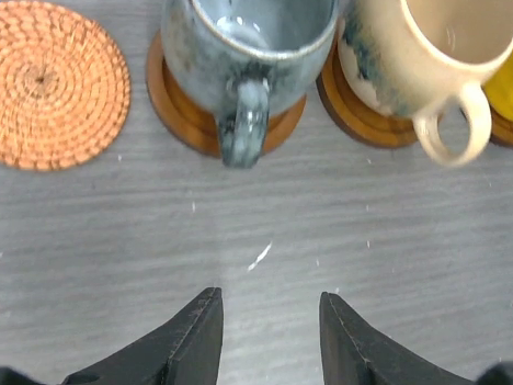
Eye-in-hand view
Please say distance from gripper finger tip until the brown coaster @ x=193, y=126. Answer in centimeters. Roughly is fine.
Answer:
17 cm
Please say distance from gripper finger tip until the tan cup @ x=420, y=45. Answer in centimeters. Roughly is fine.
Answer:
17 cm
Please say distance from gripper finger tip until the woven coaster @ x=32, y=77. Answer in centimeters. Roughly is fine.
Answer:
22 cm
